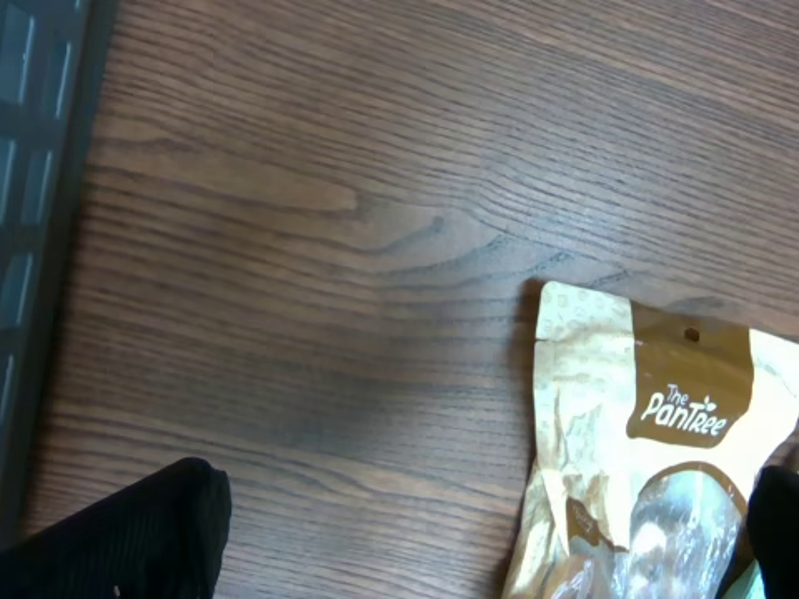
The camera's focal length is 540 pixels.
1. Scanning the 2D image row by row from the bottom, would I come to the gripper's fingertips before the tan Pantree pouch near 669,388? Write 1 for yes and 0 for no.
1
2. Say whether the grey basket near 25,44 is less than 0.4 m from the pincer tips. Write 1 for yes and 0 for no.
1
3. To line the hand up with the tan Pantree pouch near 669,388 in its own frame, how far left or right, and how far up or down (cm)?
right: 8.2 cm and down: 6.5 cm
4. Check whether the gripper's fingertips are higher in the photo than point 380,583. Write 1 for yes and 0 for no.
1
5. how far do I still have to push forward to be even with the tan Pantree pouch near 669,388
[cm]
12.4 cm
